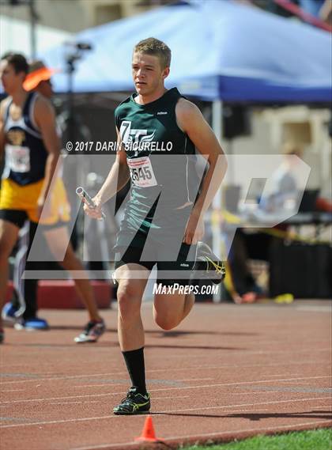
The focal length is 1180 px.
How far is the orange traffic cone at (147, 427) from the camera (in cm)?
536.7
